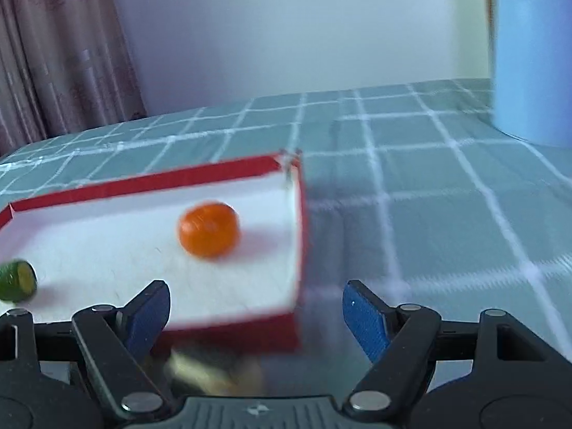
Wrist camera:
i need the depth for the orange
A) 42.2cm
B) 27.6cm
B)

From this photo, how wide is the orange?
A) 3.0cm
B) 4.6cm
B)

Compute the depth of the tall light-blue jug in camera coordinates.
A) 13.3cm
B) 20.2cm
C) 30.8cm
C)

